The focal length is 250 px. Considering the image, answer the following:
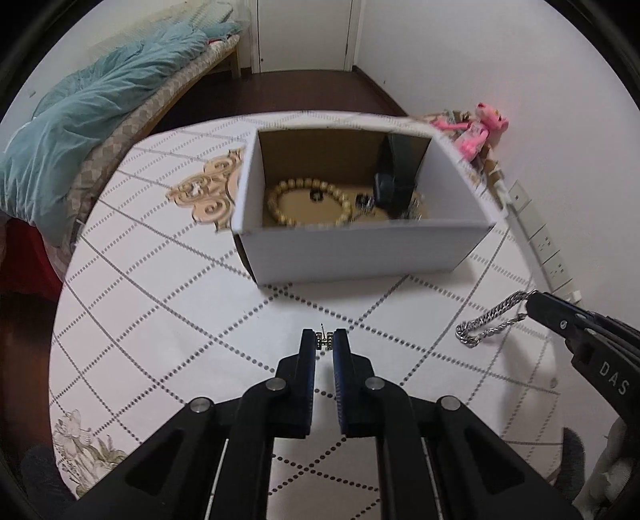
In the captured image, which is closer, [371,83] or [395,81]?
[395,81]

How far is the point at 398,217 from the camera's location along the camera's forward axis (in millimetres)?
233

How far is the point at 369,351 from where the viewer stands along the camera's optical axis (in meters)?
0.173

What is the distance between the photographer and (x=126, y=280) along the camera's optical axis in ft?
0.602

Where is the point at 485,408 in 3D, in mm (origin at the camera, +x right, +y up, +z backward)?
(138, -115, -150)

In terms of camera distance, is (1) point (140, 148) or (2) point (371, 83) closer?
(1) point (140, 148)

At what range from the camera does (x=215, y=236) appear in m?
0.213

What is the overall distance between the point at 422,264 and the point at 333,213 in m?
0.096

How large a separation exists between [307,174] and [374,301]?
14.4cm

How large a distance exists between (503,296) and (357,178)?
0.656ft

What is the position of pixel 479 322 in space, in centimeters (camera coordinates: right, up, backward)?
(13.6, -4.3, -17.7)

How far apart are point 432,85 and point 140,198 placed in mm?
1257

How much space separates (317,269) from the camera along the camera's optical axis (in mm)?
178

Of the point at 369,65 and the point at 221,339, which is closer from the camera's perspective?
the point at 221,339

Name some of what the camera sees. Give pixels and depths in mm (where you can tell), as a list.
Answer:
- small sparkly earring (324,340)
- silver curb-link chain (485,322)
- tan beaded bracelet (308,202)
- open white cardboard box (360,248): 159 mm
- white door (303,31)
- teal quilt (80,116)

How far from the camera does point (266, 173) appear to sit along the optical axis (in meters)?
0.229

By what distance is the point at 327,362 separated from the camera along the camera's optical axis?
0.550 feet

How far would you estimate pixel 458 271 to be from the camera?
0.696ft
